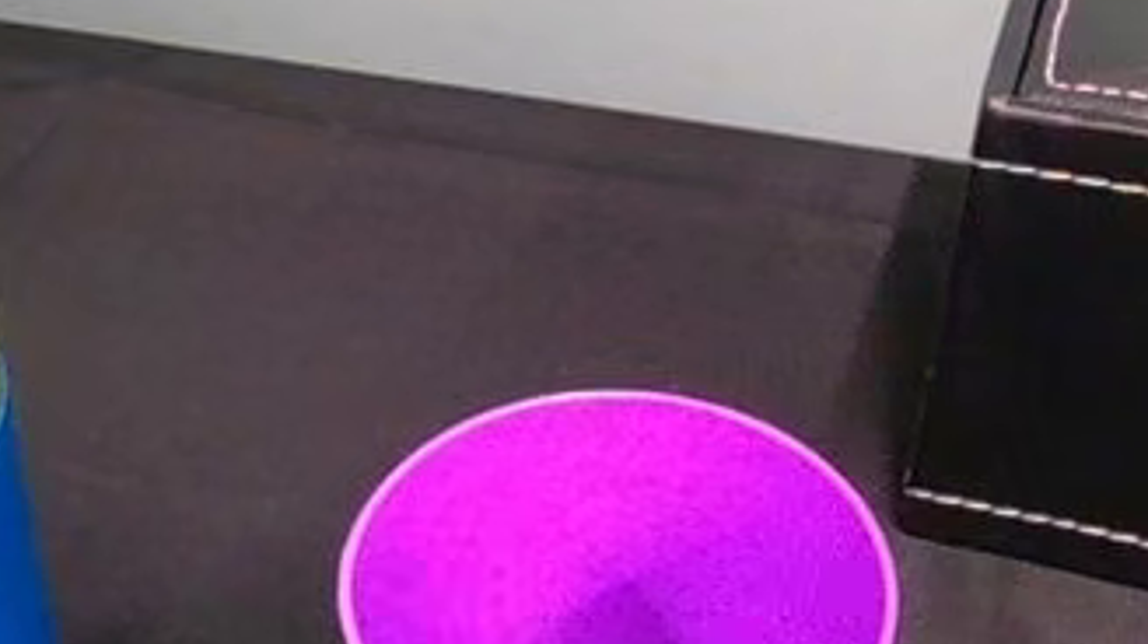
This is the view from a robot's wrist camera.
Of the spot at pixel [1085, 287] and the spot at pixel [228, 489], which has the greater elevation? spot at pixel [1085, 287]
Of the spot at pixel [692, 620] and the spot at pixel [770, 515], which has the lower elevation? spot at pixel [692, 620]
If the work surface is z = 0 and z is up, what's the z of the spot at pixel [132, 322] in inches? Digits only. 0.0
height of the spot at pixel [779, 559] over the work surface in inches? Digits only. 2.6
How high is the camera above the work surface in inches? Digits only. 7.8
